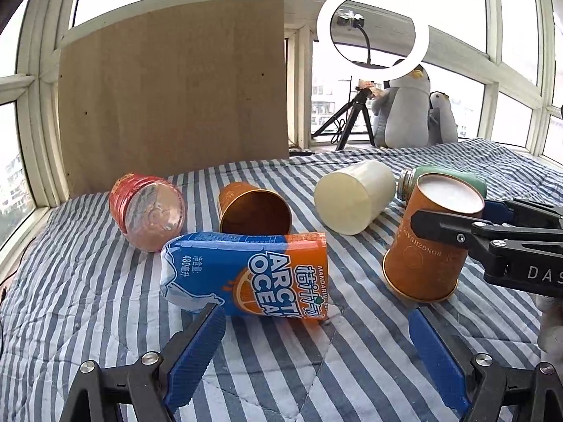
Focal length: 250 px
In reality, the blue-and-orange drink pouch at [251, 276] is 5.7cm wide.
The scene depth at the striped quilt at [331, 403] is 13.3cm.
Depth comparison of the wooden board at [174, 90] and the blue-and-orange drink pouch at [251, 276]: the farther is the wooden board.
Measured point to point, the blue-and-orange drink pouch at [251, 276] and the wooden board at [174, 90] are 47.6cm apart.
